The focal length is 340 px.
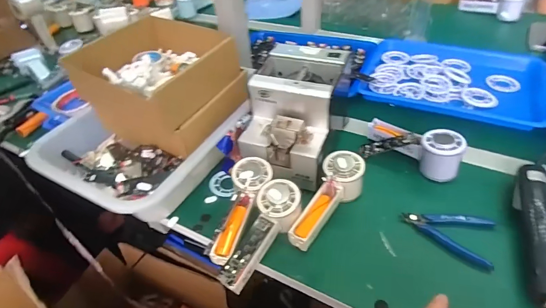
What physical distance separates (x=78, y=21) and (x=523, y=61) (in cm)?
118.8

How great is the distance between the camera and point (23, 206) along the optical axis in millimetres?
1025

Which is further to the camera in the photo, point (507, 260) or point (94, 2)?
point (94, 2)

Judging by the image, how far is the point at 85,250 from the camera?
96.4 centimetres

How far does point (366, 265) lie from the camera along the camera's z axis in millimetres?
432

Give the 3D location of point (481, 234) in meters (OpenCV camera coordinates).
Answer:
(0.274, 0.105, 0.448)

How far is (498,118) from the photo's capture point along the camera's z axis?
61.5cm

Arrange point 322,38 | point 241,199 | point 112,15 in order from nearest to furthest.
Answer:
point 241,199 → point 112,15 → point 322,38

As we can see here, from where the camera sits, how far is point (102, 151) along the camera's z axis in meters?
0.580

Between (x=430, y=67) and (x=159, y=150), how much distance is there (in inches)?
23.18

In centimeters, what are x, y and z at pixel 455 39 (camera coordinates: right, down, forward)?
(56.3, -35.3, 105.2)

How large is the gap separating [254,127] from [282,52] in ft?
0.436

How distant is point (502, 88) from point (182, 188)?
64.6cm

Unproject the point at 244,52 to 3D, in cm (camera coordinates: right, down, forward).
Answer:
(-5.4, -19.3, 65.0)

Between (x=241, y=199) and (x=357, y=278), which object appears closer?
(x=357, y=278)

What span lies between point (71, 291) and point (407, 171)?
931 mm

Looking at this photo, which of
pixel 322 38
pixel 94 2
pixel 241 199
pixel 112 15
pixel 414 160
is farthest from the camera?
pixel 94 2

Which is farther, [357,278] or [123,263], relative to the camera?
[123,263]

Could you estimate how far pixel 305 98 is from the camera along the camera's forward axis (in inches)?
18.76

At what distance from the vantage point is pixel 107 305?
1023mm

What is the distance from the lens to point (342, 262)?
44.1 centimetres

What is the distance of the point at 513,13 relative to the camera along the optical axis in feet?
2.914

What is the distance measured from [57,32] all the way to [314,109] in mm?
1033
